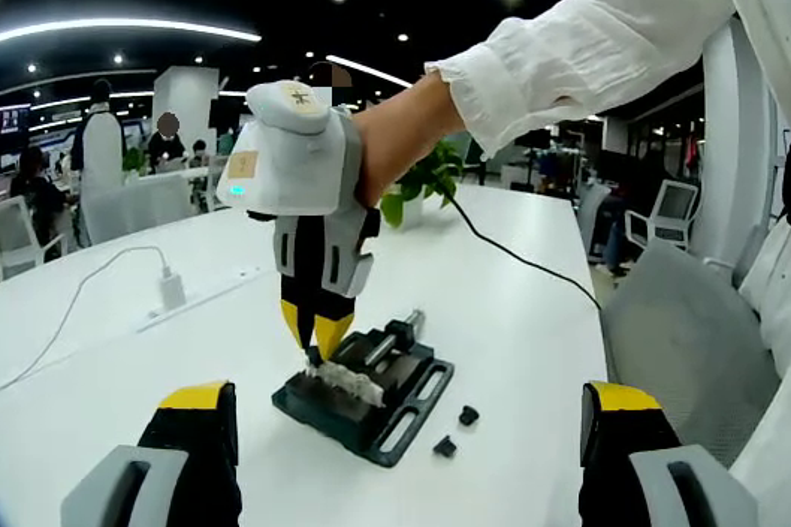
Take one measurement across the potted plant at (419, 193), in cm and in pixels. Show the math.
Actual span ≈ 27.1 cm
Edges: (388, 222), (460, 157)
Apparent span = √((460 − 388)² + (222 − 157)²) = 97 px
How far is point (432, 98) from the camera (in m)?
0.190
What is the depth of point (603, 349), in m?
0.364
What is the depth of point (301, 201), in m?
0.160
